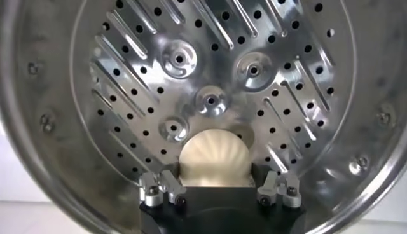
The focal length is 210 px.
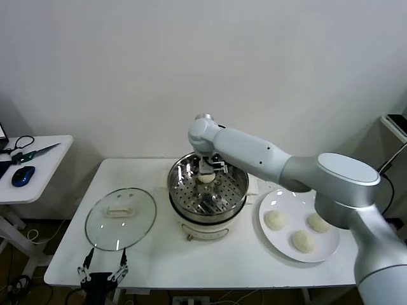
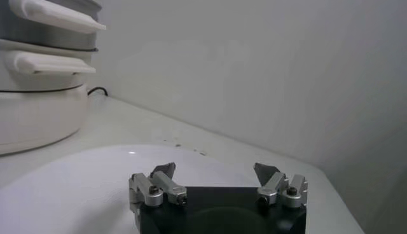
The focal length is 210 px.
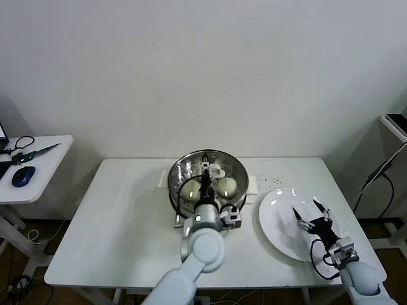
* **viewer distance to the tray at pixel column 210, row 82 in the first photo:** 20.8 centimeters
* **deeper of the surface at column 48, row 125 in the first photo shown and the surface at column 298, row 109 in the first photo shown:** The surface at column 298, row 109 in the first photo shown
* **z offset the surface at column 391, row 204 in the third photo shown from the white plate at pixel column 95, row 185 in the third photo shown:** 24.1 centimeters
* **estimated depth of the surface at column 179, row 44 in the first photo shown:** 19.4 centimeters
